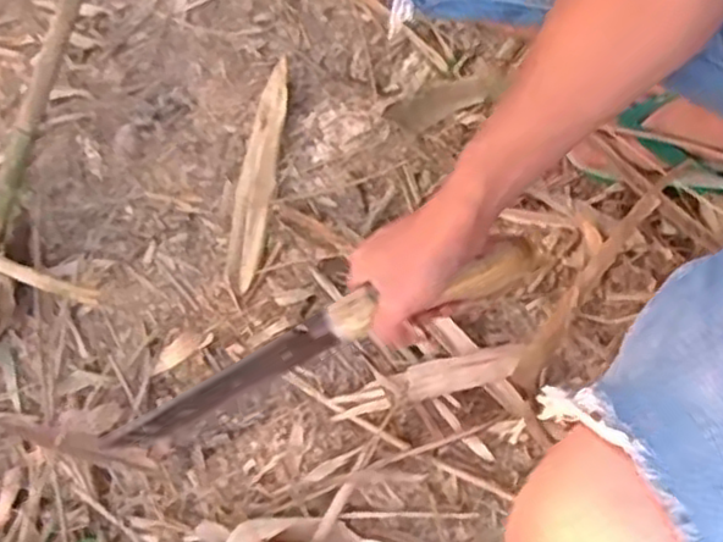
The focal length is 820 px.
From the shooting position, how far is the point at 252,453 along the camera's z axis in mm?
789

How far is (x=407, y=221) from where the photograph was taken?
552 mm

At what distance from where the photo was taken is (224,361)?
0.841m

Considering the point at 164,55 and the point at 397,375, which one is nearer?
the point at 397,375

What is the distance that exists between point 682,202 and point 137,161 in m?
0.619

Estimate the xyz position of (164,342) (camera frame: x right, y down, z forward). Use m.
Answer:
(-0.212, 0.077, 0.881)

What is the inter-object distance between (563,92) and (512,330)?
330 millimetres

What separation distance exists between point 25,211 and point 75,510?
14.54 inches

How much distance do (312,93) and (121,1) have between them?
0.388m

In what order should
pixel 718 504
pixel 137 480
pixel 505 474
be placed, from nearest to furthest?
pixel 718 504, pixel 505 474, pixel 137 480

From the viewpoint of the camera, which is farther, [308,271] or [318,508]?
[308,271]

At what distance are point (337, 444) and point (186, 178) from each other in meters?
0.372

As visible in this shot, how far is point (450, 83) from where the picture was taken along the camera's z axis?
84.7 centimetres

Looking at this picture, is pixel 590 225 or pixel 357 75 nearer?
pixel 590 225

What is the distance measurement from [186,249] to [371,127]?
0.246 m

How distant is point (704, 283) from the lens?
386mm

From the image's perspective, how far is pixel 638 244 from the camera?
0.720 metres

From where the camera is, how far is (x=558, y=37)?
463 millimetres

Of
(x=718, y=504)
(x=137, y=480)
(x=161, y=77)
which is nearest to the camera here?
(x=718, y=504)

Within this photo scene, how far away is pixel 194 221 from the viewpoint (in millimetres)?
920

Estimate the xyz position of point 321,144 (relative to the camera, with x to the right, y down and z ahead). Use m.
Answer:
(-0.044, -0.139, 0.900)

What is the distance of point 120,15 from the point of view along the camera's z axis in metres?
1.131

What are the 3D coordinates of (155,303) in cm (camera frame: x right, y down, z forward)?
(-22.6, 3.6, 90.1)
